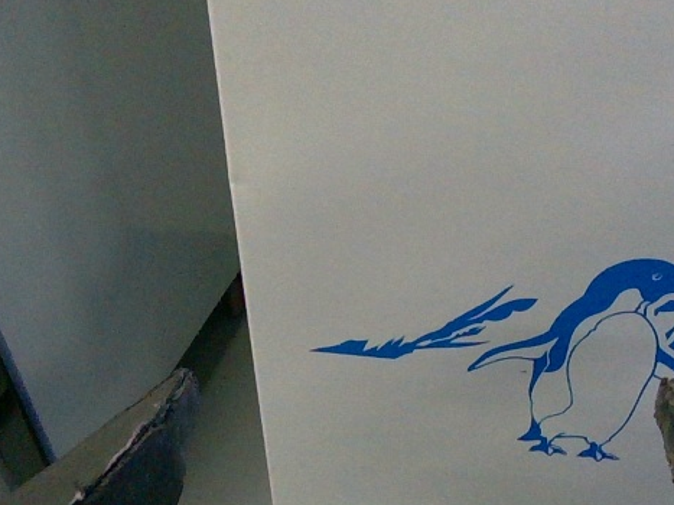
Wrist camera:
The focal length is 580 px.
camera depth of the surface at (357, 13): 0.220 m.
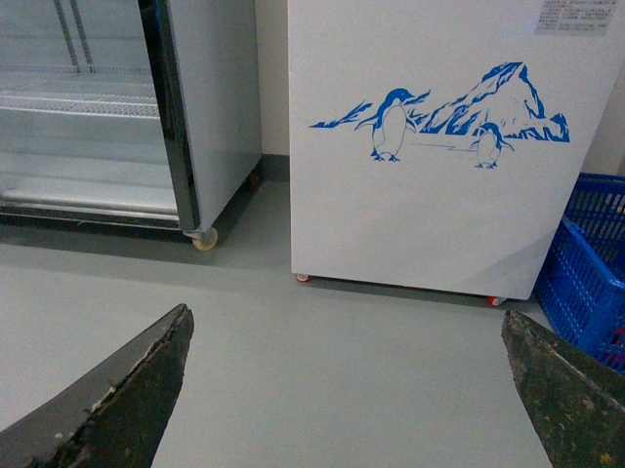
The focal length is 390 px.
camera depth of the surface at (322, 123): 0.677 m.
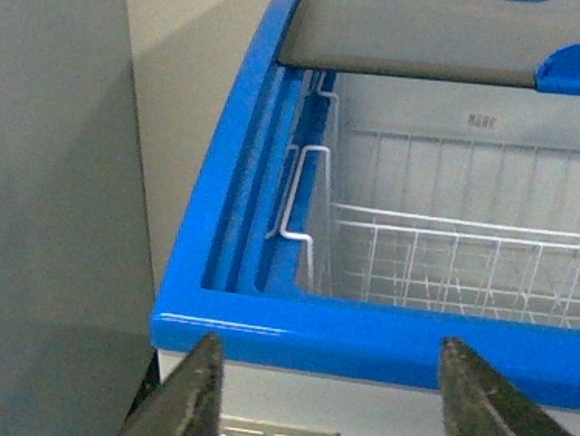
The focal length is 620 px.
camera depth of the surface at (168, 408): 0.077 m.
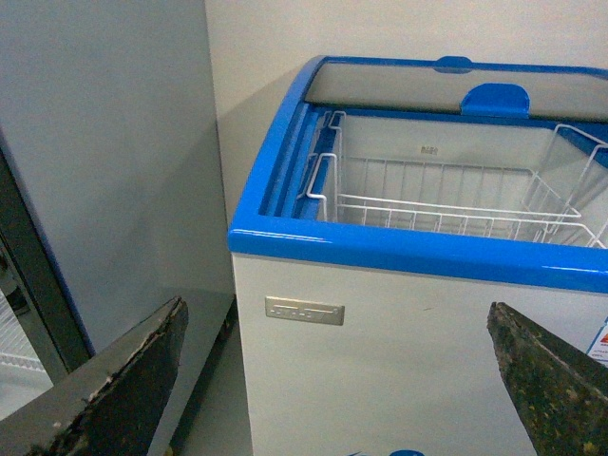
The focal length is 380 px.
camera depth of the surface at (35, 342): 0.472 m.
